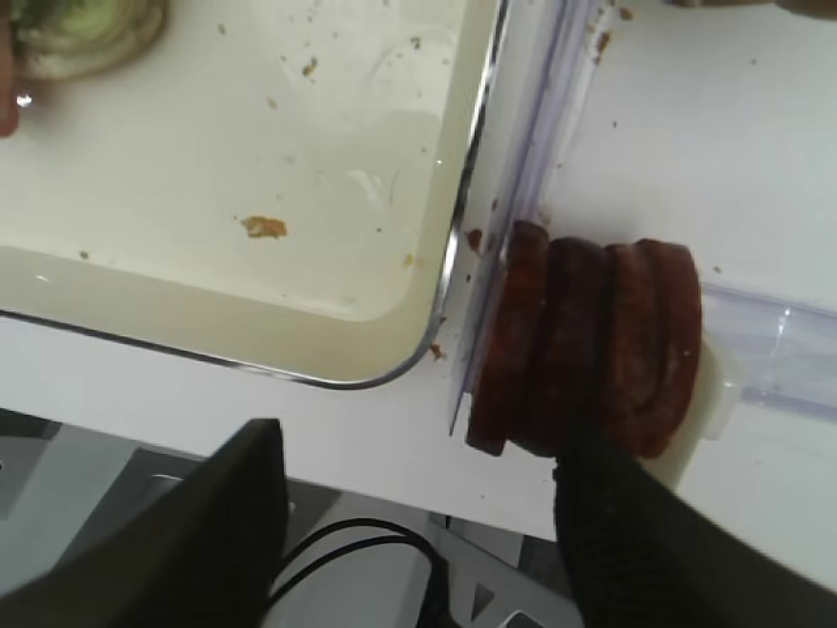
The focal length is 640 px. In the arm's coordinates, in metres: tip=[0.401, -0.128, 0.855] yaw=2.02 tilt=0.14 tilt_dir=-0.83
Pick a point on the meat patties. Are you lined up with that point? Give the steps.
Meat patties: at (589, 346)
Spot straight below the gripper: (458, 286)
Offset right in the picture ≈ 0.033 m
Offset up in the picture ≈ 0.011 m, ignoring height (the point only appears below the landing spot because of the viewpoint)
Picture right, in the arm's axes = (cos(yaw), sin(yaw)) = (cos(2.02), sin(2.02)) = (-0.434, 0.901)
Picture up, in the arm's axes = (-sin(yaw), cos(yaw)) = (-0.901, -0.434)
Move = offset right * picture right + offset up * picture up = 0.033 * (-0.434, 0.901) + 0.011 * (-0.901, -0.434) = (-0.024, 0.025) m
Target = tip + move = (0.401, -0.128) + (-0.024, 0.025) = (0.377, -0.103) m
Distance to move = sqrt((-0.024)^2 + 0.025^2) = 0.035 m
Lined up (within 0.02 m)? 0.035 >= 0.02, so no
